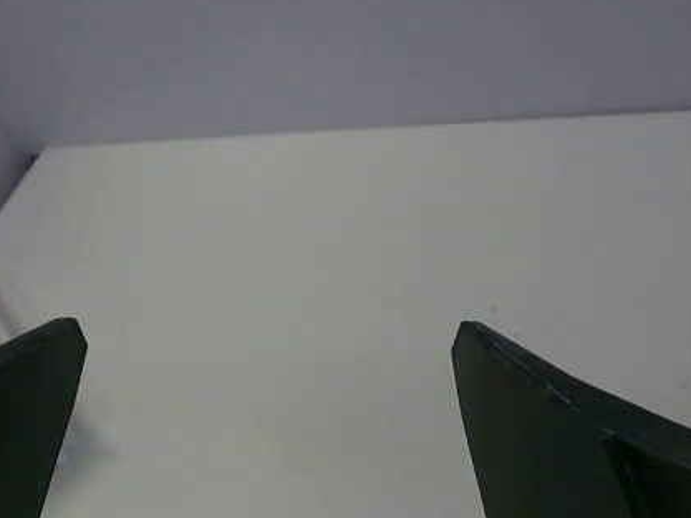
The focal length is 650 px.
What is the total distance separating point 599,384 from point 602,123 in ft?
1.17

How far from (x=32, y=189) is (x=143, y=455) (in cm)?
58.4

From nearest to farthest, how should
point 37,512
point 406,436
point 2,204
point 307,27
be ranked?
point 37,512 < point 406,436 < point 307,27 < point 2,204

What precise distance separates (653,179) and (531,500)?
71.7 centimetres

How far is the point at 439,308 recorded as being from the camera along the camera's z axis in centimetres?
70.1

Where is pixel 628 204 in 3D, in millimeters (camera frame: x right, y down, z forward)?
(304, -59, 726)

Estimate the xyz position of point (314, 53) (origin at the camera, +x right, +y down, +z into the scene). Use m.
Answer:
(-0.042, -0.267, 0.842)

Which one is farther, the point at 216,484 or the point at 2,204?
the point at 2,204

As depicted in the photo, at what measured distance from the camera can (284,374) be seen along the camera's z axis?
695 millimetres

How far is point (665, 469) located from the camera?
0.07 meters

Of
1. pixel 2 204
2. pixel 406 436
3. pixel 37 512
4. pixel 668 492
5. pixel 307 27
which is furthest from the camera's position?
pixel 2 204

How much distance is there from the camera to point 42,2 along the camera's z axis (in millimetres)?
865

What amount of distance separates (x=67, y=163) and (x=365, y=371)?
69.2cm

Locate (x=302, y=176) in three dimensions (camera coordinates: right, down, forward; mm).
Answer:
(-60, -114, 893)

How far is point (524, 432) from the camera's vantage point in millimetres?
107

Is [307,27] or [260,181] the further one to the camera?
[260,181]

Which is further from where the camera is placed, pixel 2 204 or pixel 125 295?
pixel 2 204

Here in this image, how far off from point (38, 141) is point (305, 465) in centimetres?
81.7

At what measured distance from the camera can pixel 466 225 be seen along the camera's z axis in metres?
0.77

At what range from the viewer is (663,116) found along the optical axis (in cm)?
79.5

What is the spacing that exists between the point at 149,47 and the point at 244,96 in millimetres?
148

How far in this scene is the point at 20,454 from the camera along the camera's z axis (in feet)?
0.37

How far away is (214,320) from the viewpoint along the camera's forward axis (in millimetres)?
768
